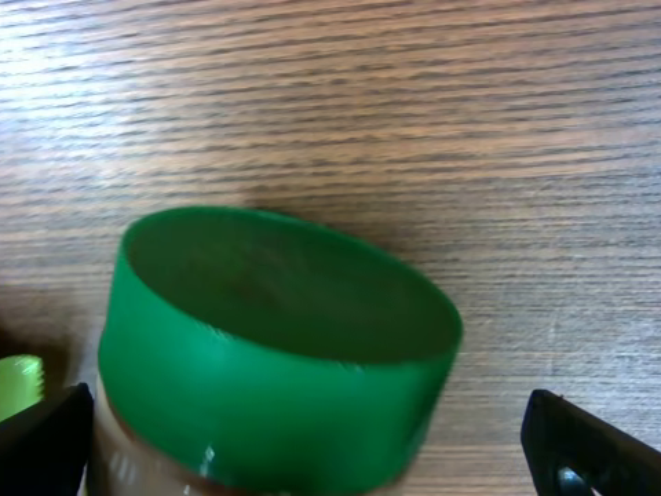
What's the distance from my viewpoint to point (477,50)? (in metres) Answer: 0.11
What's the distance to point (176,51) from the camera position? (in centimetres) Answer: 11
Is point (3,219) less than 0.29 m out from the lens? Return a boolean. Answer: True
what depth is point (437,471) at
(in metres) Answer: 0.14
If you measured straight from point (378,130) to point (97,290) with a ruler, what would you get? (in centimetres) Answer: 9
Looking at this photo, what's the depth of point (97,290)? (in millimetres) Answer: 127
